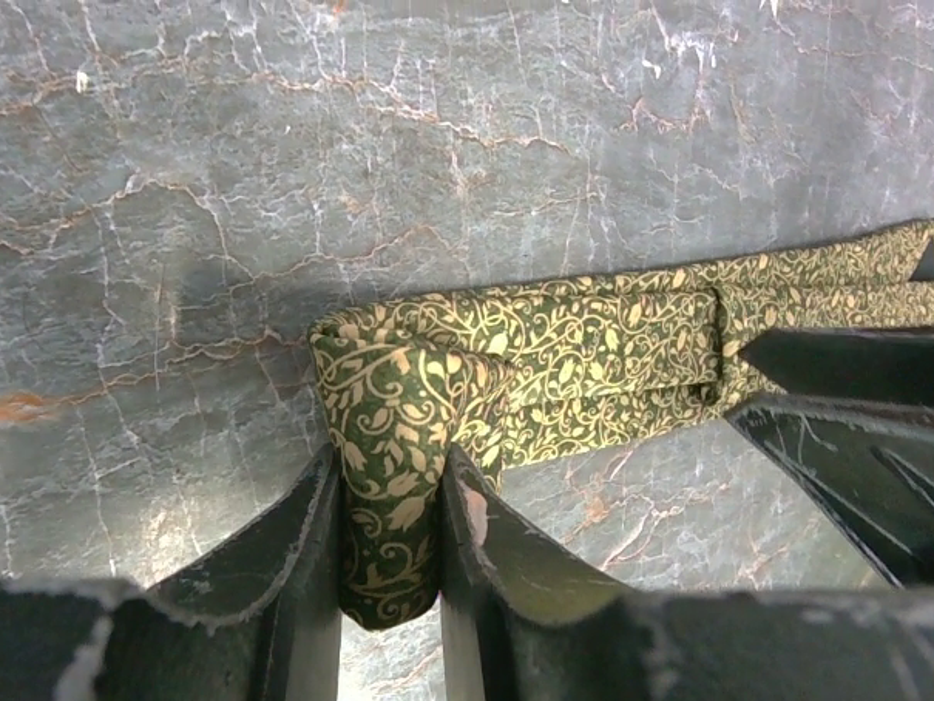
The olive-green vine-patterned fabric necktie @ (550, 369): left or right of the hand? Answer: Pretty sure it's right.
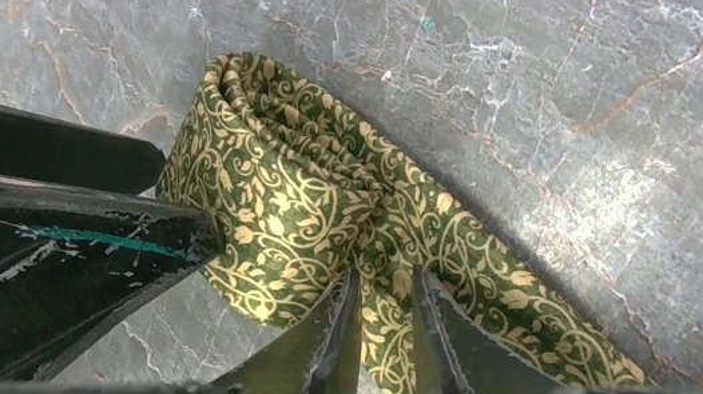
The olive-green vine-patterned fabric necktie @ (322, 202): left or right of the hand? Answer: Pretty sure it's left.
